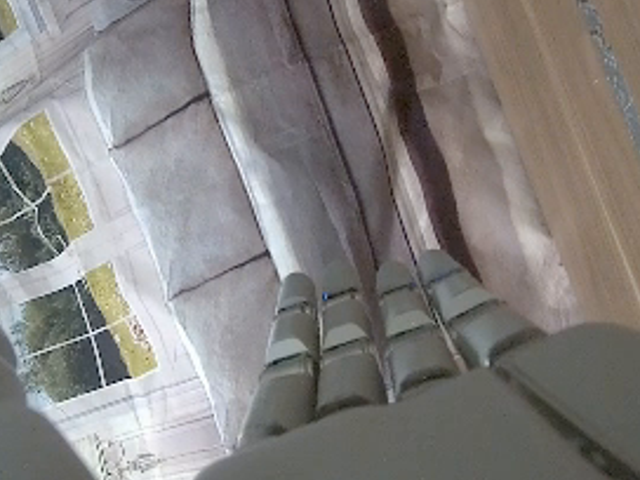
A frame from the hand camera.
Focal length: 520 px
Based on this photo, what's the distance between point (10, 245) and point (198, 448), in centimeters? Roughly 40.7 cm
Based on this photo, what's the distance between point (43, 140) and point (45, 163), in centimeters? Roughly 2.7 cm
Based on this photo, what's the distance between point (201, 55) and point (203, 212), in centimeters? Roughly 17.0 cm
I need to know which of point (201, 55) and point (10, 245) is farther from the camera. Point (10, 245)
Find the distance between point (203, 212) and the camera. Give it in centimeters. Roughly 64.0 cm
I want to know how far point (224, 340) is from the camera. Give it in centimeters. Roughly 62.3 cm
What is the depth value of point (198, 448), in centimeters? Roughly 64.8 cm
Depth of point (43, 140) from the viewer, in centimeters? Roughly 67.2 cm
